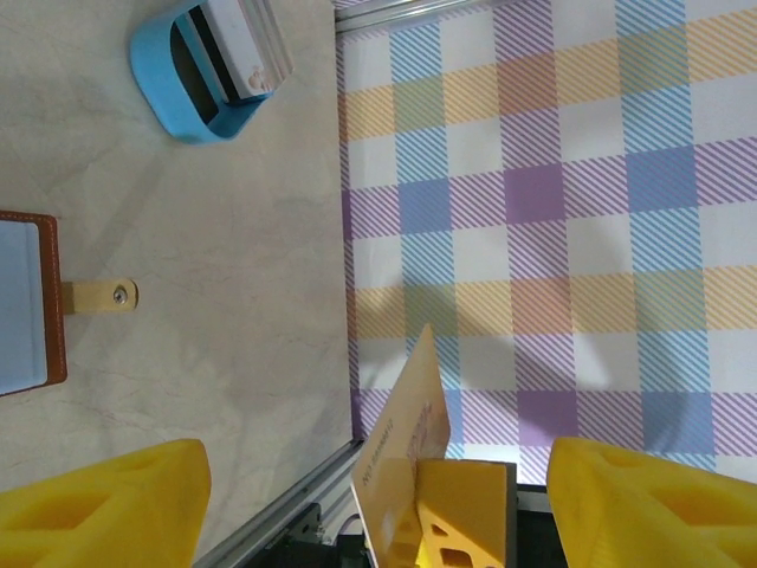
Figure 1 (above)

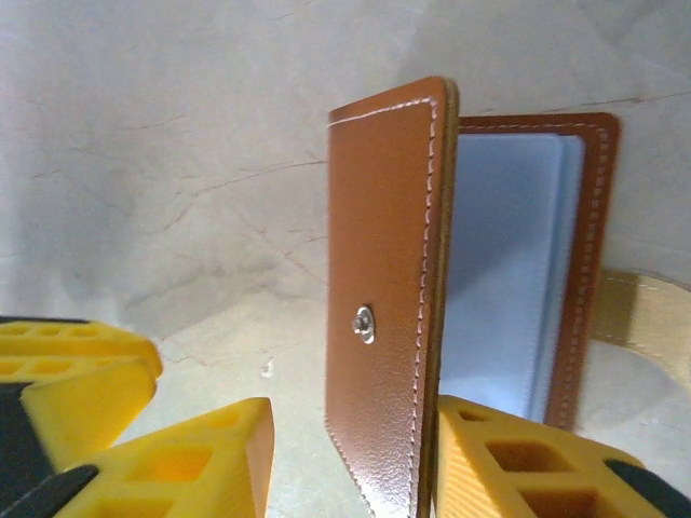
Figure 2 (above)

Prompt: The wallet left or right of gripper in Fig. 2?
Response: right

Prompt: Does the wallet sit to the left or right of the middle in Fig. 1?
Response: left

